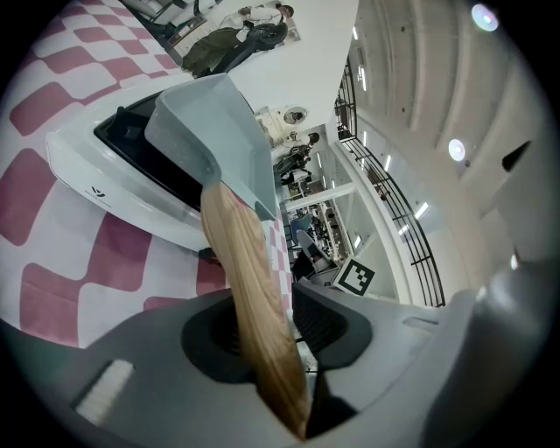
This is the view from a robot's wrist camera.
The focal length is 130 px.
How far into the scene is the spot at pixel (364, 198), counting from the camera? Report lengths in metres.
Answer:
Approximately 3.59 m.
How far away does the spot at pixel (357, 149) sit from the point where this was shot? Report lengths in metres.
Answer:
Approximately 4.71 m.
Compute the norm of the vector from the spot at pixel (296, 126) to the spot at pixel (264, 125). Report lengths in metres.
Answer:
Approximately 0.97 m.
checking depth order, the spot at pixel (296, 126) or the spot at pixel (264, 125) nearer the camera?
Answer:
The spot at pixel (264, 125).
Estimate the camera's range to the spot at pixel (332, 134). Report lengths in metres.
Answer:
Approximately 4.58 m.
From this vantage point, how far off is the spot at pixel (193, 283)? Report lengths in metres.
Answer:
Approximately 0.17 m.
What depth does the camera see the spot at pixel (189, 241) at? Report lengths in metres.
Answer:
Approximately 0.14 m.
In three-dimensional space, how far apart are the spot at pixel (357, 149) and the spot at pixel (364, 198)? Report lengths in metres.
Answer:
Approximately 2.75 m.
